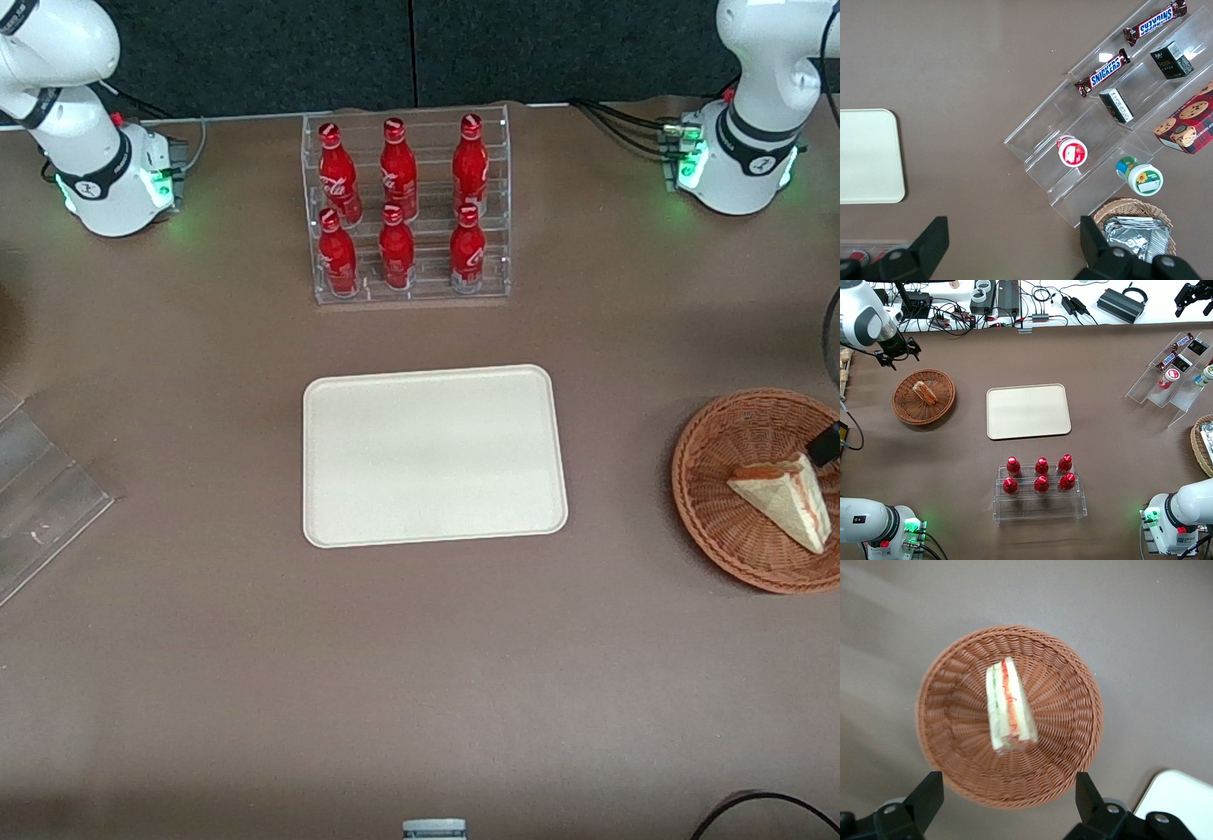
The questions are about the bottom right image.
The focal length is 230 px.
From the viewpoint of this photo, the cream tray at <1178, 799> is 425 millimetres away.
The reddish-brown wicker basket at <1068, 734> sits 398 millimetres from the camera.
Taking depth into account, the reddish-brown wicker basket at <1068, 734> and the cream tray at <1178, 799> are 251 millimetres apart.
The segment joining the surface at <1066, 818> and the sandwich at <1010, 706> has a length of 273 millimetres.
Ranking the sandwich at <1010, 706> and the surface at <1066, 818> by depth, the farther comes out as the surface at <1066, 818>.
Seen from the camera, the surface at <1098, 810> lies at a depth of 104 millimetres.
